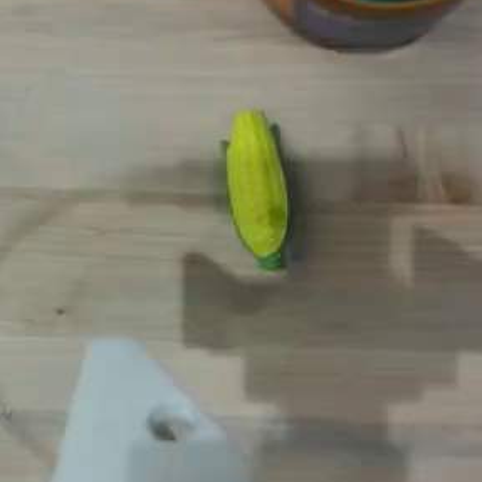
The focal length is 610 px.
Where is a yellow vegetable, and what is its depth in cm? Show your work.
Pixel: (257, 190)
Endpoints: (249, 112), (265, 269)
Span in the image = √((265 - 249)² + (269 - 112)²) = 158 px
Actual span ≈ 8.9 cm
Depth = focal length · actual span / span in the image = 610 · 8.9 / 158 = 34.4 cm
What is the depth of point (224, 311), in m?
0.380
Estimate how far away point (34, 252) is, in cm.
38.2
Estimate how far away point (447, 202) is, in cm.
38.4
